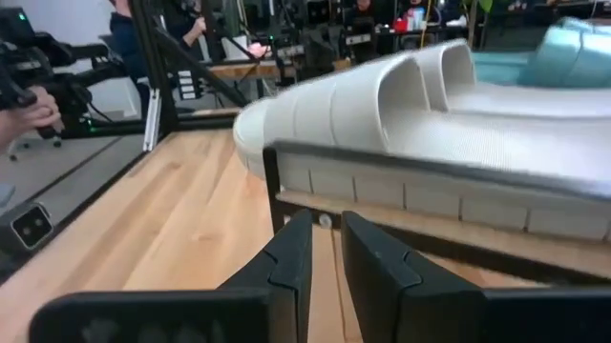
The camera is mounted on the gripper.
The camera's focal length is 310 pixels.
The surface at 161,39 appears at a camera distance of 67.6 cm.
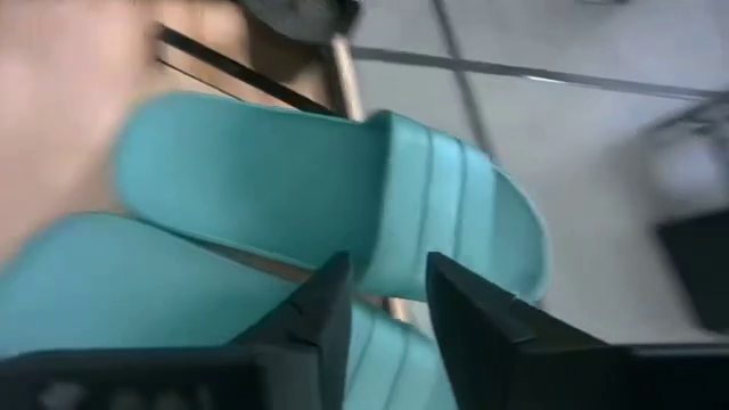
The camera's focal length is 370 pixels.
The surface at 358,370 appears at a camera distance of 17.0 cm.
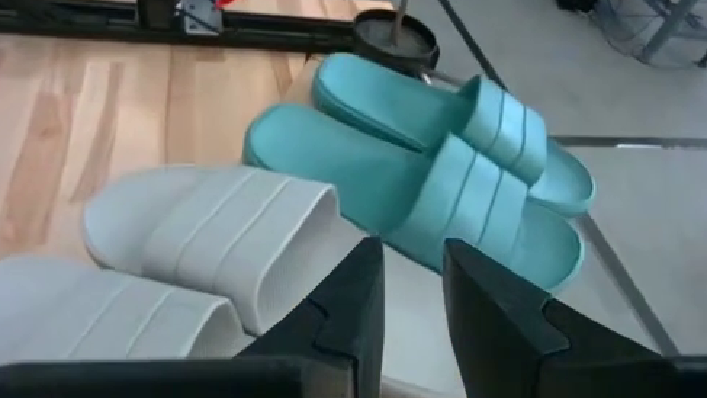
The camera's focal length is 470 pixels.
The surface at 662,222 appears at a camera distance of 193.9 cm.
